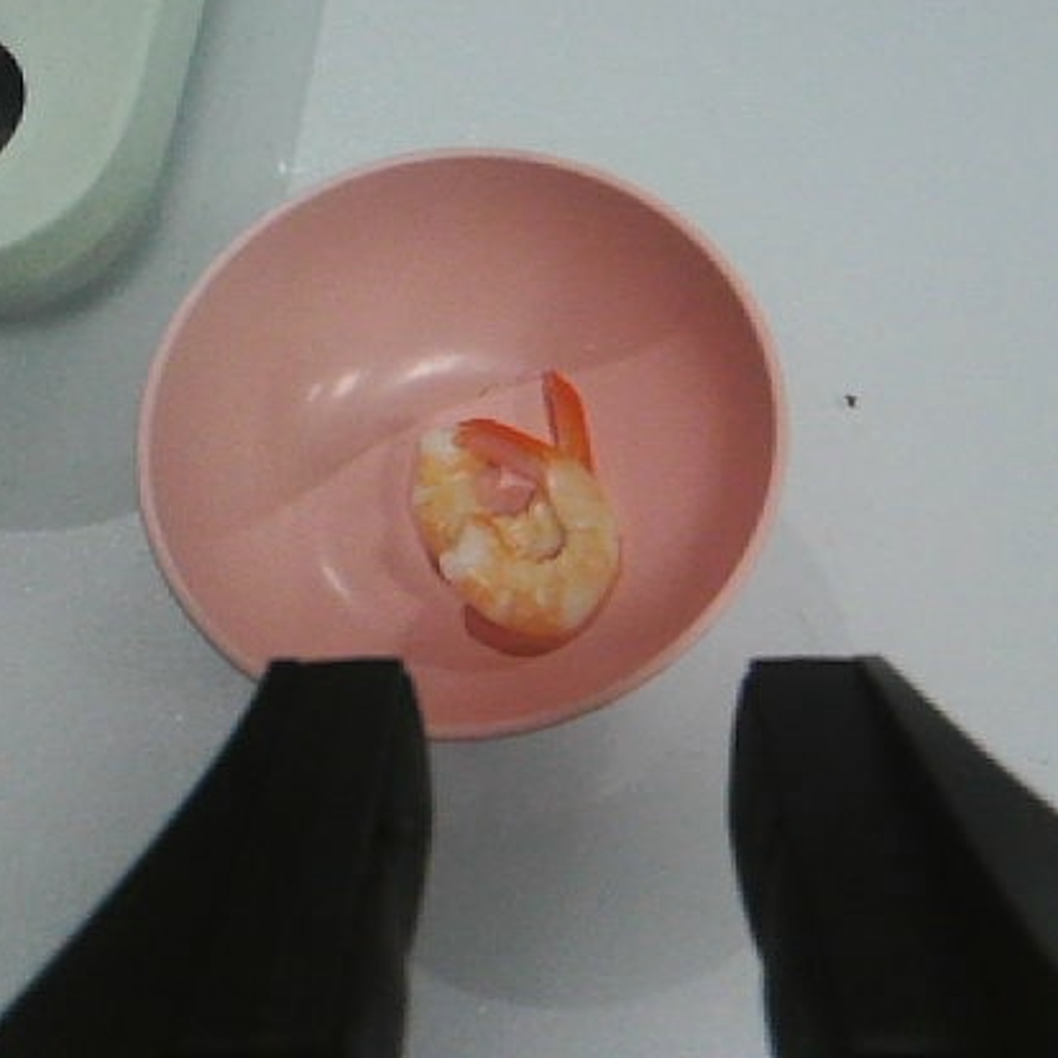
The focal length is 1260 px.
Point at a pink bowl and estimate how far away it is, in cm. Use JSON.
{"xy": [407, 297], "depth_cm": 31.4}
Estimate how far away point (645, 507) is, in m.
0.302
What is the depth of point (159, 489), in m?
0.260
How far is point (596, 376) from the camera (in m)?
0.318
